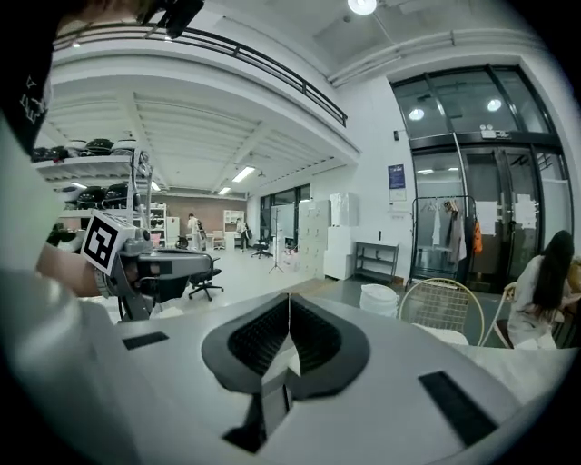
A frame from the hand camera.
Estimate, in the real 3D scene, the distance from the spot at pixel (346, 230) to the spot at pixel (313, 168). In metres, please. Format: JSON
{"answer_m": 1.94}
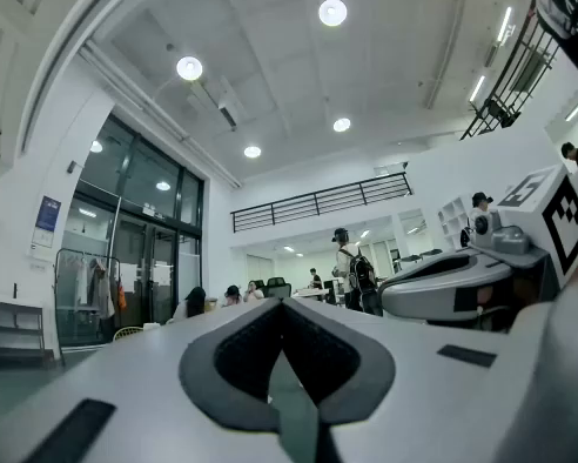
Estimate, in the real 3D scene, the distance from the spot at pixel (179, 257) to the spot at pixel (229, 92). In metres, please. Format: JSON
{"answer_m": 4.13}
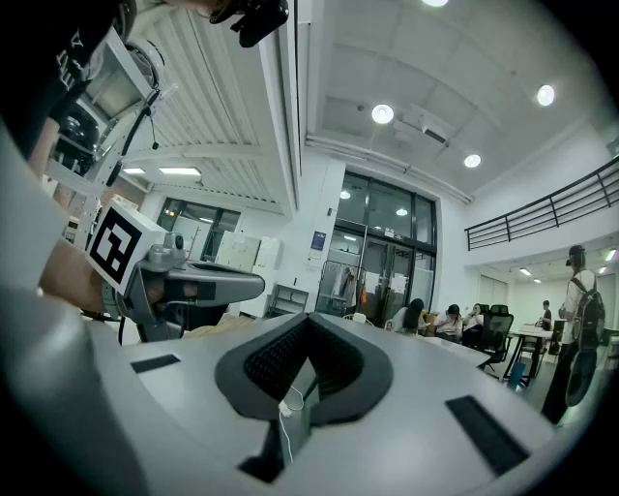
Estimate, in the real 3D scene, the distance from the spot at pixel (422, 159) to the spot at pixel (393, 143). In metres, please. Format: JSON
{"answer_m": 1.14}
